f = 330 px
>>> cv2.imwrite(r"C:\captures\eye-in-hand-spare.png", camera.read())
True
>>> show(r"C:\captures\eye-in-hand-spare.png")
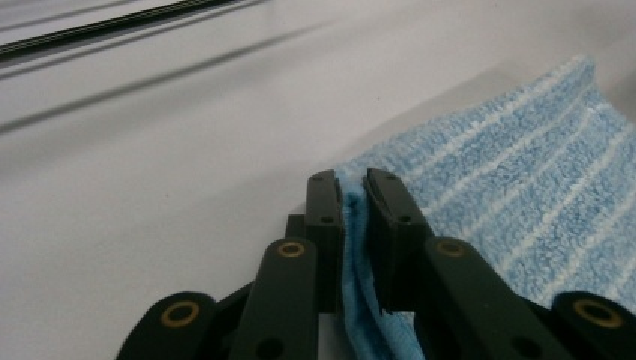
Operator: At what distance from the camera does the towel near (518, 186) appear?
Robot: 4.1 inches.
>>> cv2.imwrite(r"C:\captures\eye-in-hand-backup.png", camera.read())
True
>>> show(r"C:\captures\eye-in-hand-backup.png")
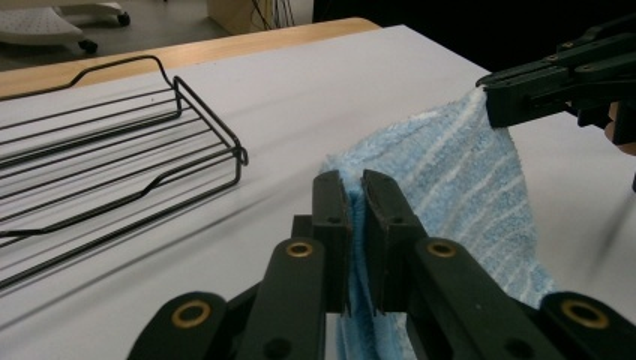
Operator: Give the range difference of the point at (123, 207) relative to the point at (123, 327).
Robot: I'd say 2.2 inches.
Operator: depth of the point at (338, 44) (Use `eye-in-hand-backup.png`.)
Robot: Looks like 19.8 inches.
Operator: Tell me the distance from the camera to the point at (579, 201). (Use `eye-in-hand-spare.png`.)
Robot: It's 4.2 inches away.
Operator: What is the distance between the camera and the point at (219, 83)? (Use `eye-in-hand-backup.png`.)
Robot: Looks like 14.6 inches.
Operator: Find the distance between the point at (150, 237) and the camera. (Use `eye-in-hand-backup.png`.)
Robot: Depth: 8.7 inches.
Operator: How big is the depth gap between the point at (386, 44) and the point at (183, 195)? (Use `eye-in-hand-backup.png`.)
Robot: 11.2 inches.
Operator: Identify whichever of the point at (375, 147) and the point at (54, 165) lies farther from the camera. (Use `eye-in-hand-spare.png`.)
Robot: Looks like the point at (375, 147).
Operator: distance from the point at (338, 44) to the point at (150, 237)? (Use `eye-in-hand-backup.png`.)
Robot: About 15.9 inches apart.
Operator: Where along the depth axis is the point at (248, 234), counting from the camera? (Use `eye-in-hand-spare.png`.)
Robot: Somewhere near 4.1 inches.
